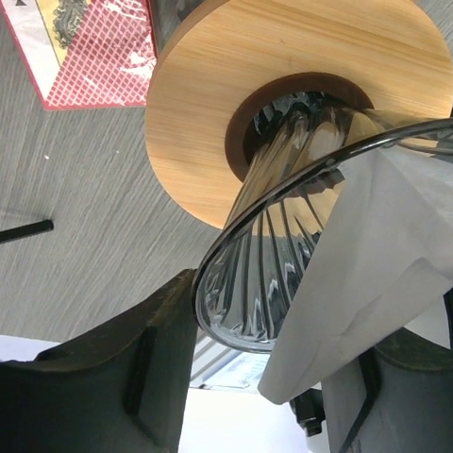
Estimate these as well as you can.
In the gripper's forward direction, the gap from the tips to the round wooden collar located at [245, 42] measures 4.5 centimetres.
